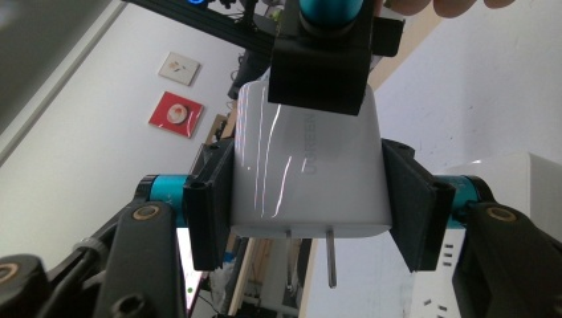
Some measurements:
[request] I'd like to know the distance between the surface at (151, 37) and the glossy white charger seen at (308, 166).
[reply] ~177 inches
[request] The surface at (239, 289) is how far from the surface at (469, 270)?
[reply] ~57 inches
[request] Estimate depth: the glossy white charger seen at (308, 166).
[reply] ~4 inches
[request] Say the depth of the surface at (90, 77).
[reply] ~140 inches
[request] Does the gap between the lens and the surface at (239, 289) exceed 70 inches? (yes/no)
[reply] No
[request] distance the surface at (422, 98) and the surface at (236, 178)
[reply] ~13 inches
